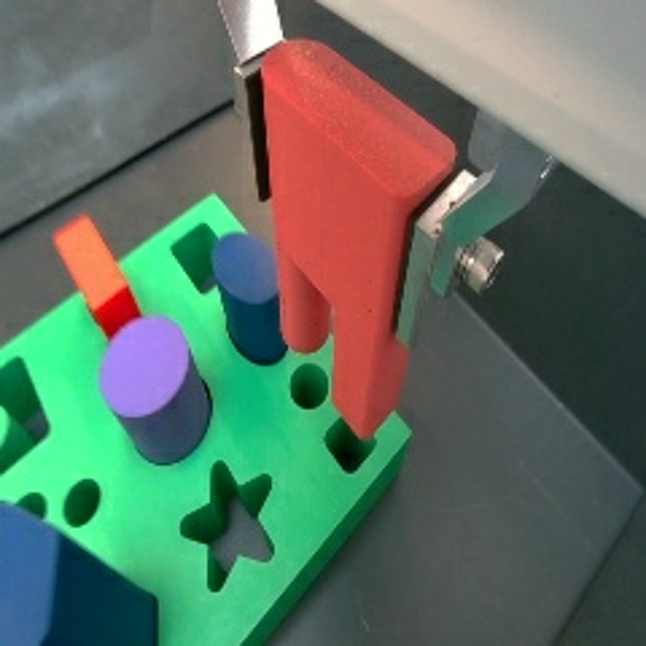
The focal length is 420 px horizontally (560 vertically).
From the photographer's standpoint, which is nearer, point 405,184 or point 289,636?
point 405,184

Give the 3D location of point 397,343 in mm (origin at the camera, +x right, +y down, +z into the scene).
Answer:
(26, 5, 147)

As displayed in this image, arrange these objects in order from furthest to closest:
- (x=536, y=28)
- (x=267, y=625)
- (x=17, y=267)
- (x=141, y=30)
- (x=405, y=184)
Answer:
(x=141, y=30) → (x=17, y=267) → (x=267, y=625) → (x=405, y=184) → (x=536, y=28)

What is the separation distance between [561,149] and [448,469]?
0.267 meters

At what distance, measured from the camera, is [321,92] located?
0.120m

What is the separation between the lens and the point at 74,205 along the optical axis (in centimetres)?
43.3

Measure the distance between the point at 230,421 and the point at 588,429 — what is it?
0.267 meters

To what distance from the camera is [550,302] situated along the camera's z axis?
1.027 feet

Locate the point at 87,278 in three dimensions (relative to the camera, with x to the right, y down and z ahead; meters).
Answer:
(-0.147, -0.021, 0.259)

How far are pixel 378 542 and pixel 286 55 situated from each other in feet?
0.788

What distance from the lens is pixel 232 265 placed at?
0.868ft

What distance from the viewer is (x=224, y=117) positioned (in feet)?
1.627

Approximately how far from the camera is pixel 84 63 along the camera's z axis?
437 millimetres

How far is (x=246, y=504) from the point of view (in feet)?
0.904

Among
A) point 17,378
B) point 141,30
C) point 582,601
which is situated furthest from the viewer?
point 141,30

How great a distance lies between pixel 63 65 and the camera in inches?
16.89

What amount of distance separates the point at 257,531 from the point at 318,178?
8.67 inches

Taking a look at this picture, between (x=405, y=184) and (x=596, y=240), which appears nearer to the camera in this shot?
(x=405, y=184)

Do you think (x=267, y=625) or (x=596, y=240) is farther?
(x=596, y=240)

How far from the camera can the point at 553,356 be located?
1.063 ft

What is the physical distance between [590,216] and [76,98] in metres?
0.479

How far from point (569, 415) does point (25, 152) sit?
1.742ft

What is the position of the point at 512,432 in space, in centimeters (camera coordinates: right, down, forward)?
(14.5, 6.3, 32.0)
